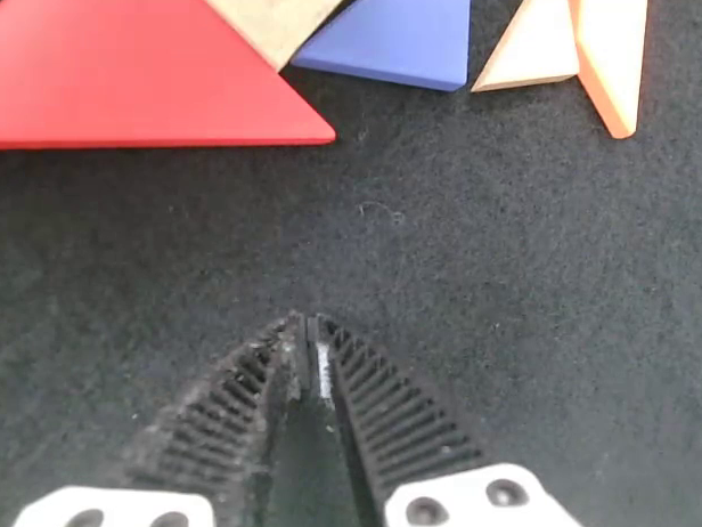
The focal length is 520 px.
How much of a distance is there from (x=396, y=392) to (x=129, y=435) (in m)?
0.06

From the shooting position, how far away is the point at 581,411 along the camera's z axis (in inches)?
6.34

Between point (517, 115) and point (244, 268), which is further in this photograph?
point (517, 115)

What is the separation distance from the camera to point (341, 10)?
12.6 centimetres

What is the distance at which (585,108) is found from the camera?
0.533 feet

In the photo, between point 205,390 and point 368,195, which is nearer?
point 205,390

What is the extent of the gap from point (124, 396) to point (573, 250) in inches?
5.14

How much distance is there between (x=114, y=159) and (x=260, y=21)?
4.5 centimetres

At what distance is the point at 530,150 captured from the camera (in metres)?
0.16

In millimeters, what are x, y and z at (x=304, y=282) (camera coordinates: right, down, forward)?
(-12, 5, 131)

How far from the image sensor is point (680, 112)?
0.573 ft

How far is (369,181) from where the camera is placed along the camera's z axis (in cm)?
13.7

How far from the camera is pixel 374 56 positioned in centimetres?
12.7

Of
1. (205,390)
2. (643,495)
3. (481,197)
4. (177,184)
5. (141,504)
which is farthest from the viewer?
(643,495)

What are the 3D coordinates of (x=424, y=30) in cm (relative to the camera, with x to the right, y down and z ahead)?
(1.9, -5.9, 13.1)

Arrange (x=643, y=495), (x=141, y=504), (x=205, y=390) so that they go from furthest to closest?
(x=643, y=495) → (x=205, y=390) → (x=141, y=504)

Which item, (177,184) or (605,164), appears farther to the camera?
(605,164)

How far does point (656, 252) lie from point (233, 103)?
14.4 centimetres

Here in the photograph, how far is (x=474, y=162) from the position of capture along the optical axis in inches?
5.84

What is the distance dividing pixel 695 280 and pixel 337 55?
145 mm

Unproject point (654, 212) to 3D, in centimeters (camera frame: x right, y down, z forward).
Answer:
(10.1, -1.7, 17.3)

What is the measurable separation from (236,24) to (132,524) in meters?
0.10

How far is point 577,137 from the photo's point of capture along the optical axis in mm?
162
